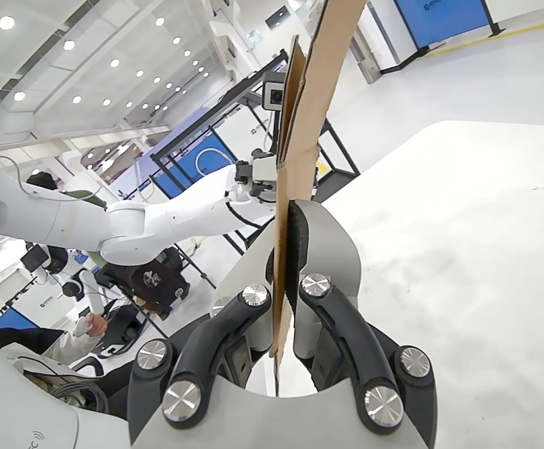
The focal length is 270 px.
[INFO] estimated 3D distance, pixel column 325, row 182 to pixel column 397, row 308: 4 feet.
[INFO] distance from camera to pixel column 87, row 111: 16 feet.
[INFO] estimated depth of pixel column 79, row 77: 14 feet.
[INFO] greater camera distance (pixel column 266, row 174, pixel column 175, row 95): Pixel column 175, row 95.
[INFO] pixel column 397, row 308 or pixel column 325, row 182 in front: Pixel column 397, row 308.
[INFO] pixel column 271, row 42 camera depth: 16 feet.
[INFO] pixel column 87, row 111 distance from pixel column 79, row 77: 3 feet.
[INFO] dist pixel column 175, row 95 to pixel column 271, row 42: 7 feet.
